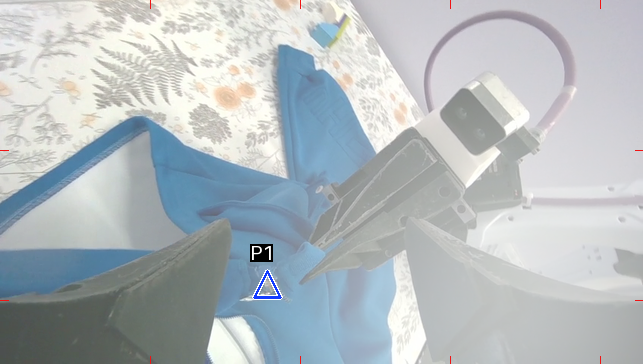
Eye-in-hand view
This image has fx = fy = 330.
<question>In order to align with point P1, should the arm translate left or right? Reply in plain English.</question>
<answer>Left, no doubt.</answer>
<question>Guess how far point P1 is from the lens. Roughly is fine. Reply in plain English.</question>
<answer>About 19 cm from the camera.</answer>
